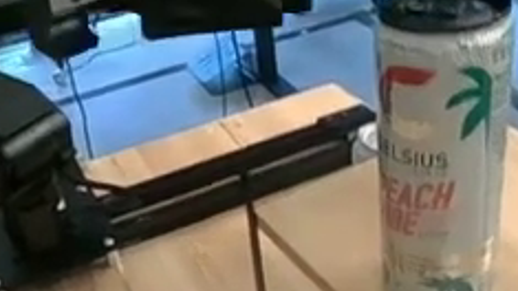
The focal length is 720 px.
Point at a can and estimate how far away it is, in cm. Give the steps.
Pixel: (446, 20)
Opposite edges: (380, 152), (503, 152)
Size in the image = 503 - 380 = 123 px
True size ~ 5.2 cm
Depth = focal length * true size / size in the image = 720 * 5.2 / 123 = 30.4 cm
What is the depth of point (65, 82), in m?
3.043
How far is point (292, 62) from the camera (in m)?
2.939
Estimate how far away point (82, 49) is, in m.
0.361
